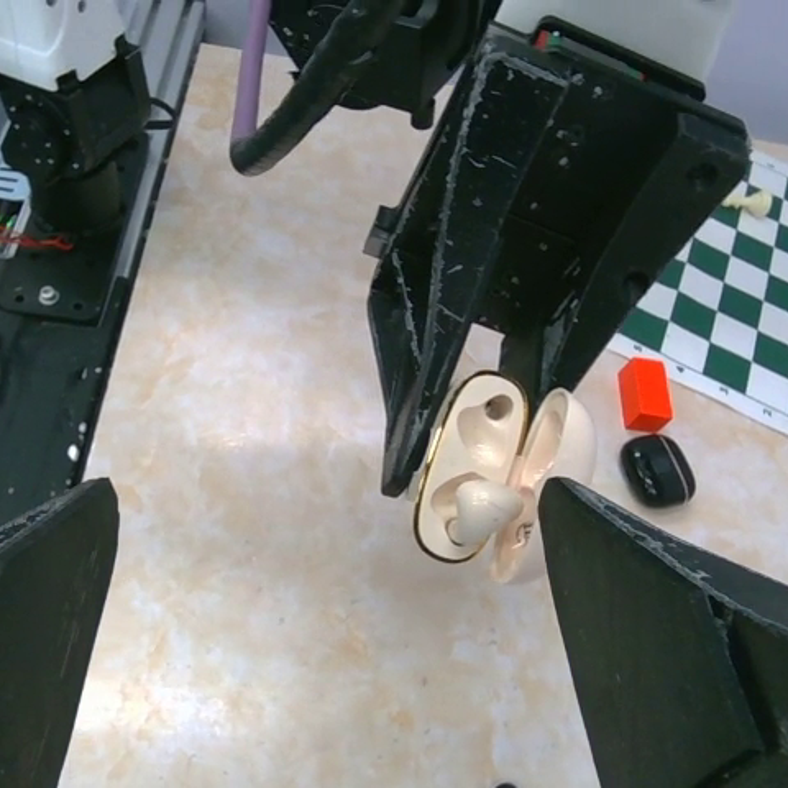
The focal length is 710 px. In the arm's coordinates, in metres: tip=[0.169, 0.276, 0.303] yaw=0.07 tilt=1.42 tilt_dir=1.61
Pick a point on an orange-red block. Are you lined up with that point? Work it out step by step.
Orange-red block: at (641, 396)
Where the gripper would land if lowered vertically: (242, 703)
Offset right in the image ≈ 0.270 m
Offset up in the image ≈ 0.208 m
Image right, in the arm's axes = (cos(yaw), sin(yaw)) = (cos(0.07), sin(0.07)) = (0.998, 0.070)
Image up, in the arm's axes = (-sin(yaw), cos(yaw)) = (-0.070, 0.998)
Move = offset right × image right + offset up × image up = 0.270 × (0.998, 0.070) + 0.208 × (-0.070, 0.998) = (0.255, 0.226) m
Goal = tip + move = (0.169, 0.276) + (0.255, 0.226) = (0.424, 0.502) m
Length of the move = √(0.255² + 0.226²) = 0.341 m
Lined up (within 0.02 m)? 0.341 ≥ 0.02, so no
